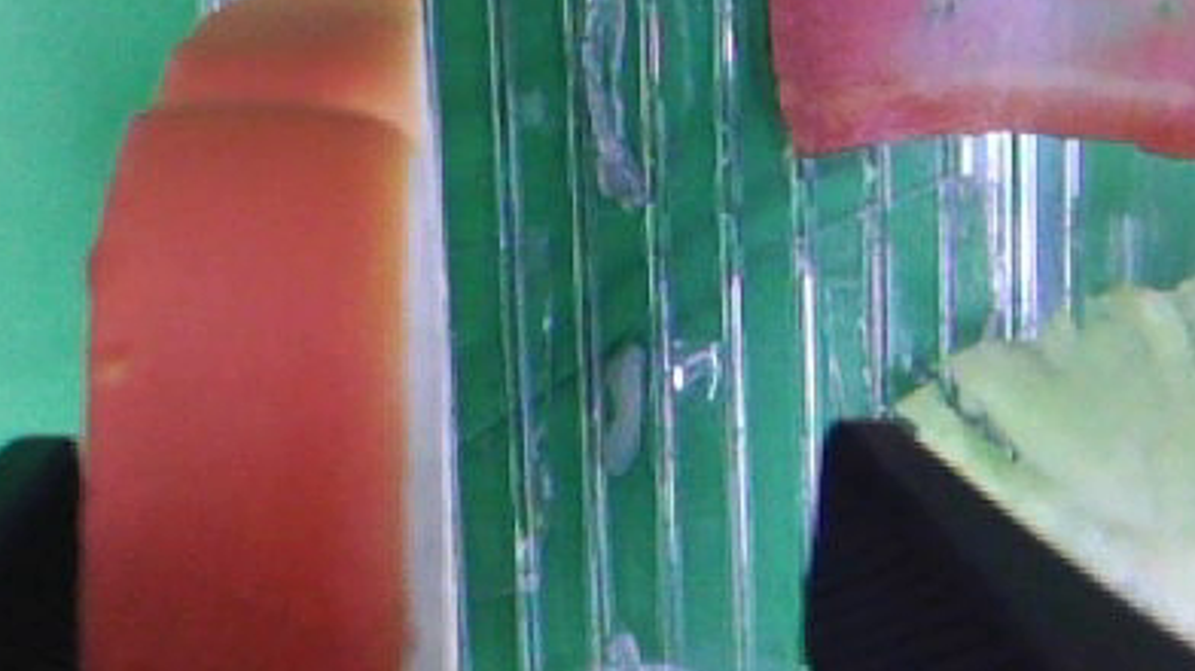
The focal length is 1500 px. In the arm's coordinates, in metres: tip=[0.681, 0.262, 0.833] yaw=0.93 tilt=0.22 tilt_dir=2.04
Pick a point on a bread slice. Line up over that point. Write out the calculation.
Bread slice: at (254, 483)
Spot straight below the gripper: (363, 245)
Offset right in the image: about -0.015 m
Offset up in the image: about 0.016 m, ignoring height (the point only appears below the landing spot because of the viewpoint)
Image right, in the arm's axes = (cos(yaw), sin(yaw)) = (cos(0.93), sin(0.93)) = (0.598, 0.802)
Image up, in the arm's axes = (-sin(yaw), cos(yaw)) = (-0.802, 0.598)
Move = offset right * image right + offset up * image up = -0.015 * (0.598, 0.802) + 0.016 * (-0.802, 0.598) = (-0.022, -0.002) m
New position = tip + move = (0.681, 0.262) + (-0.022, -0.002) = (0.659, 0.260) m
Length of the move = sqrt((-0.022)^2 + (-0.002)^2) = 0.022 m
Lined up already (within 0.02 m)? 0.022 >= 0.02, so no
